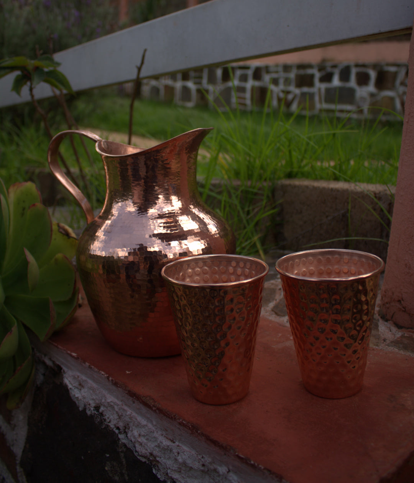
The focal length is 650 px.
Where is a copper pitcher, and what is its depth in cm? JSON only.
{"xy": [142, 238], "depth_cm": 65.1}
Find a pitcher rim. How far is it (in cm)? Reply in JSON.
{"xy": [147, 149], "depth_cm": 64.8}
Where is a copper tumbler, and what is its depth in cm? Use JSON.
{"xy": [216, 321], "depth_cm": 58.4}
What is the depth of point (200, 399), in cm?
62.0
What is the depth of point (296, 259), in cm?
63.4
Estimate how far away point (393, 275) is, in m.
0.732
